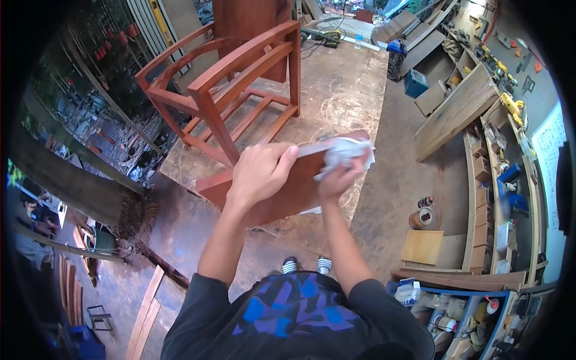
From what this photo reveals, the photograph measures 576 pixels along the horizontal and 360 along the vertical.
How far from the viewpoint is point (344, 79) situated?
1.017 m

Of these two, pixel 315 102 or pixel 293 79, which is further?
pixel 315 102

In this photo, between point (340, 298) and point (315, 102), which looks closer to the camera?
point (340, 298)

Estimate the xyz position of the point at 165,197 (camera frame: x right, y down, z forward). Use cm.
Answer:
(-145.6, 10.3, 179.6)

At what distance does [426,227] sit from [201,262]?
75.14 inches

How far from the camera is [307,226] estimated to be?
70.1 centimetres

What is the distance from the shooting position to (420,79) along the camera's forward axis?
6.565 ft

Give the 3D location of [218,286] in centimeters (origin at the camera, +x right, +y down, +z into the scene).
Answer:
(-13.9, 18.9, 30.0)

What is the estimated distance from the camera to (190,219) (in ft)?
5.486

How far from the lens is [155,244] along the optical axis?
1.595 metres

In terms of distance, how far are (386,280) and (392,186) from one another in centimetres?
92.2

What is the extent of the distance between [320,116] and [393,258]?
143.9cm

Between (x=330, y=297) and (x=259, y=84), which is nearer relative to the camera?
(x=330, y=297)

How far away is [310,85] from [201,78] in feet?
2.780

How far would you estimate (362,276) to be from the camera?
1.210 ft

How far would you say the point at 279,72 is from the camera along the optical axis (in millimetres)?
620

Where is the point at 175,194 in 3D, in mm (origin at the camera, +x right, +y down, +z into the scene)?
(-1317, 68, 1818)

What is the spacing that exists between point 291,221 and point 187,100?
21.77 inches

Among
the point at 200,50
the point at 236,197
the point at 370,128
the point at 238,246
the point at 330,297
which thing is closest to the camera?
the point at 236,197

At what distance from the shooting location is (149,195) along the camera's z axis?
1.779 meters

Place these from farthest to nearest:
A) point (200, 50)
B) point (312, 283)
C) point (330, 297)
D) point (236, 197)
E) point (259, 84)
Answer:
point (259, 84), point (200, 50), point (312, 283), point (330, 297), point (236, 197)

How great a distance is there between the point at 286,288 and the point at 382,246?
57.01 inches

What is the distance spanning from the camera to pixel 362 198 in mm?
1622
